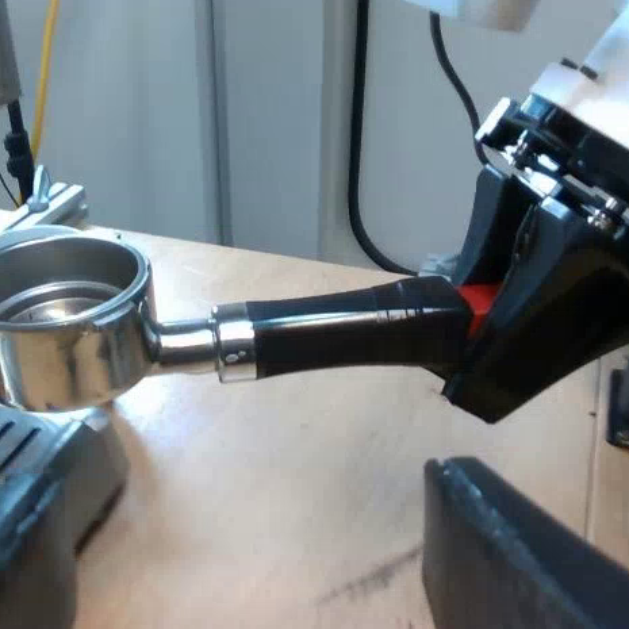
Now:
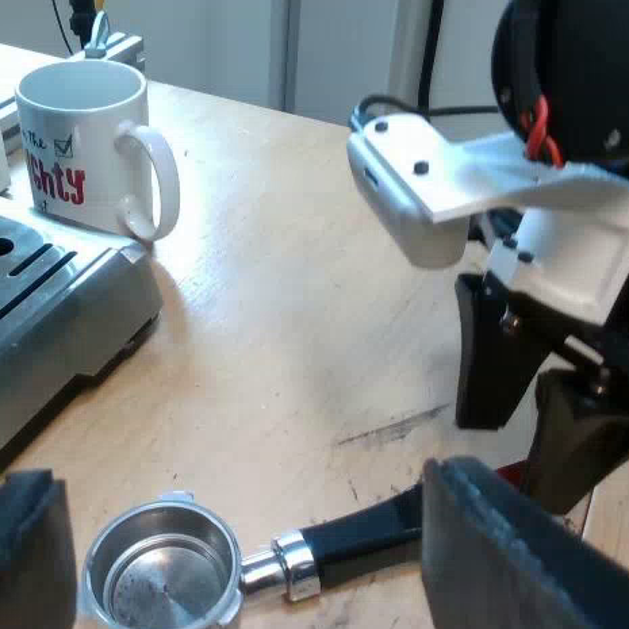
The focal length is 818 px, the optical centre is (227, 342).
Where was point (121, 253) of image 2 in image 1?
[85, 424]
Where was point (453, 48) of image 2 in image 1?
[378, 156]
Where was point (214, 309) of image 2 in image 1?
[182, 462]
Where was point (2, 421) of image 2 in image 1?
out of view
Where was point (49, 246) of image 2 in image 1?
[11, 425]
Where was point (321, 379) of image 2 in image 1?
[298, 529]
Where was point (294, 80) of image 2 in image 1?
[230, 197]
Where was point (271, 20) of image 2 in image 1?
[203, 145]
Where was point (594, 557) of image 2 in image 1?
on the gripper
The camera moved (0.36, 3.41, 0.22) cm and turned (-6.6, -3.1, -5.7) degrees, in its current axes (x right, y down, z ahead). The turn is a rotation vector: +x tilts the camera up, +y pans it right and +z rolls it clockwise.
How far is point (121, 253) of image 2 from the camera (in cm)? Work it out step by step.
In image 1: (85, 424)
Lens distortion: small
Corrected for the turn = (85, 424) rotated by (6.6, 3.1, 5.7) degrees = (128, 317)
Shift in y = 317 - 253 = 64 px
Pixels from centre = 317 - 342 = -25 px
Depth = (focal length · move down - pixels from centre · move ahead) / shift = (818 · 3.41 - (-25) · 0.22) / 64 = (2789.38 - (-5.5)) / 64 = 2794.88 / 64 = 43.7 cm
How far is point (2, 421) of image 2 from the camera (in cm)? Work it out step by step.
In image 1: out of view, so can't triangulate
Depth by eye ≈ 36.5 cm
